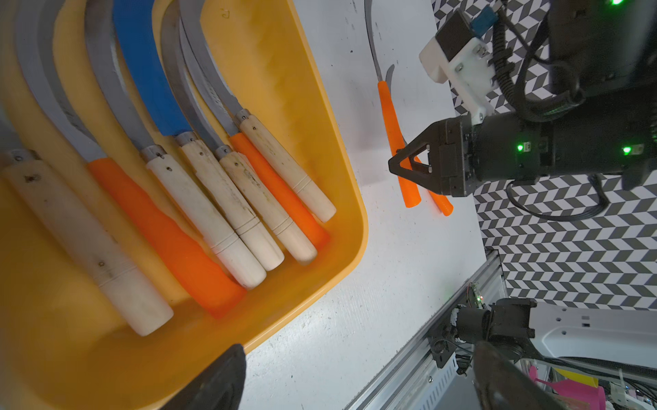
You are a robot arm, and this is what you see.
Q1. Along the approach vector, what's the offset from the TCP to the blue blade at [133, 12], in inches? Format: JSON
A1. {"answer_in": 7.0}

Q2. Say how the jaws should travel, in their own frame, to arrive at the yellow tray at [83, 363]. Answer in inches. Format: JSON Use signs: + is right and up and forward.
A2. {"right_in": -7.1, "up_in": -2.7, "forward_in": 1.4}

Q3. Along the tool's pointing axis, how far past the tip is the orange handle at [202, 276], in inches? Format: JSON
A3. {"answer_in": 3.5}

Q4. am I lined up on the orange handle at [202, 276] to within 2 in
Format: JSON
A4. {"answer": false}

